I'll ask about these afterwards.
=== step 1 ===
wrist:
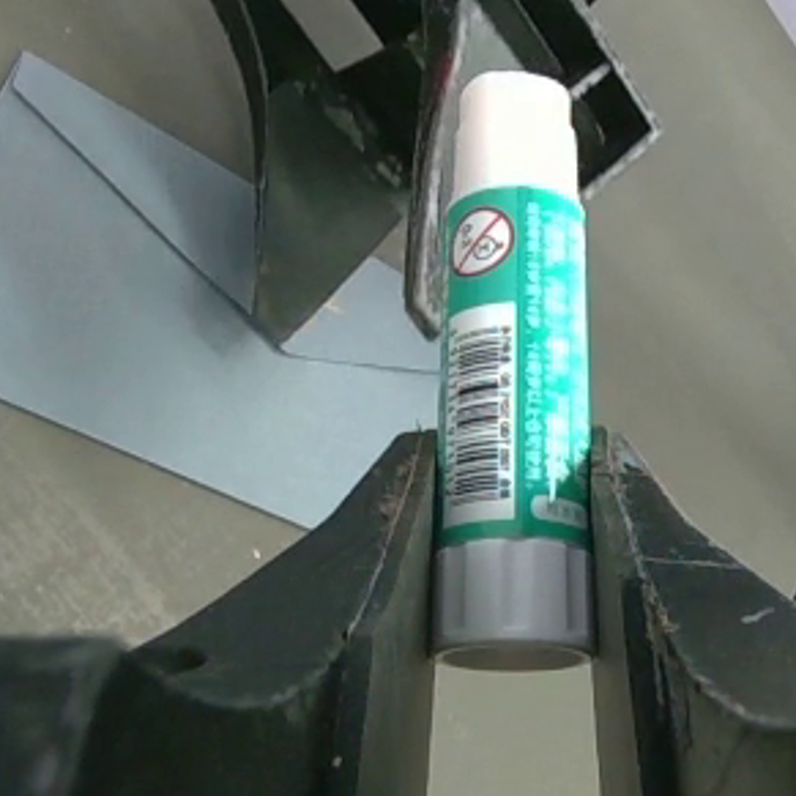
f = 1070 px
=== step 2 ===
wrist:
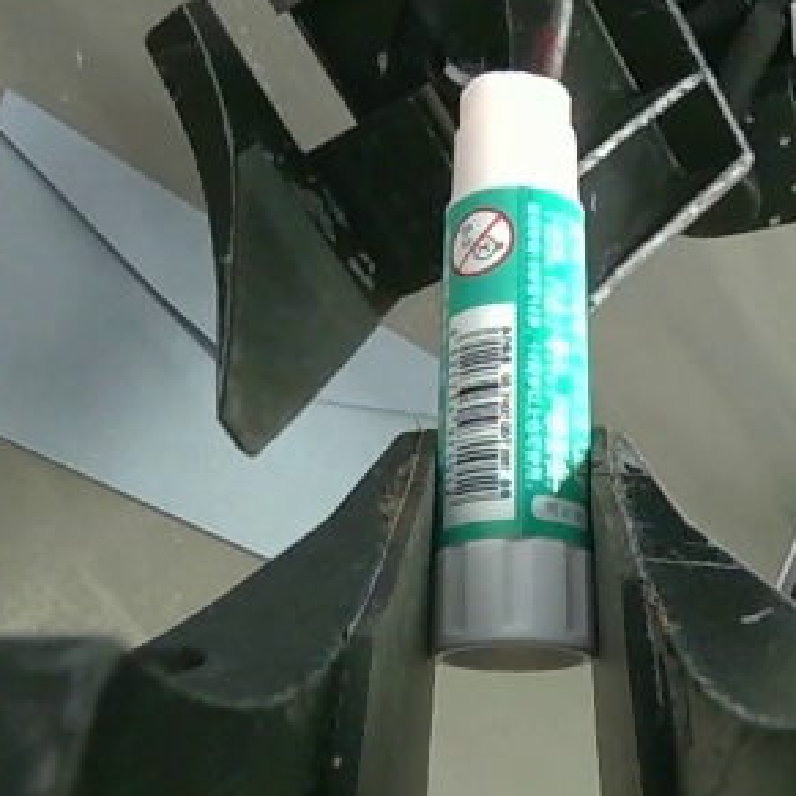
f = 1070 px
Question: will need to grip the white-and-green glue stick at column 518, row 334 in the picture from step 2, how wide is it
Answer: Around 1.9 centimeters

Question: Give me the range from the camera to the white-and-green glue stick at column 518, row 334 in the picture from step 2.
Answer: Around 13.2 centimeters

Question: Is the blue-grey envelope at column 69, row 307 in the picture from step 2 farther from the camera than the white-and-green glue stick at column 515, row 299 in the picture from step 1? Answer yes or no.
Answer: Yes

